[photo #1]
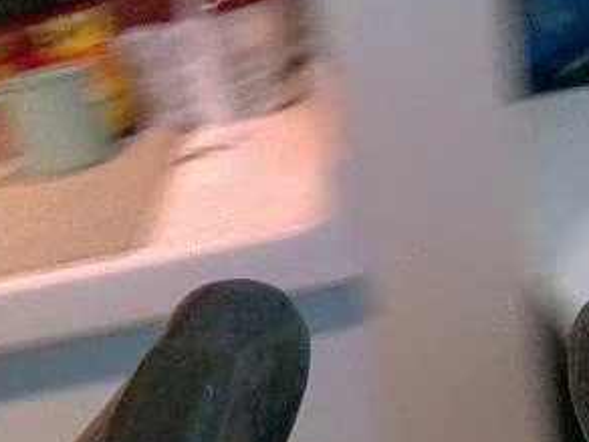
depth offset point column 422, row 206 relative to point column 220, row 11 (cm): -31.9
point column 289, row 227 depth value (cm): 41.6
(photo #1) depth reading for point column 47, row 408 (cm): 43.8
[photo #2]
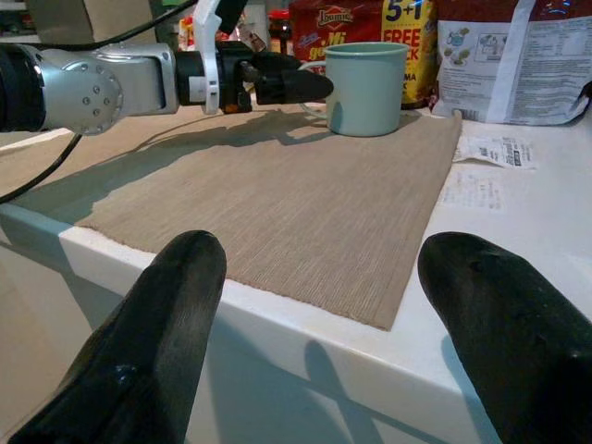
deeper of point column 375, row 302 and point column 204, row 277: point column 375, row 302
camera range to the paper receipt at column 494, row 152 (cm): 32.5
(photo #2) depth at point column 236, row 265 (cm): 21.1
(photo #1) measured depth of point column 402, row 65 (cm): 37.6
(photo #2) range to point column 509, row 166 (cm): 30.5
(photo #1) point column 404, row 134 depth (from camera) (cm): 38.7
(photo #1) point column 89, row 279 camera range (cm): 41.9
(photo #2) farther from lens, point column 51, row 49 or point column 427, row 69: point column 427, row 69
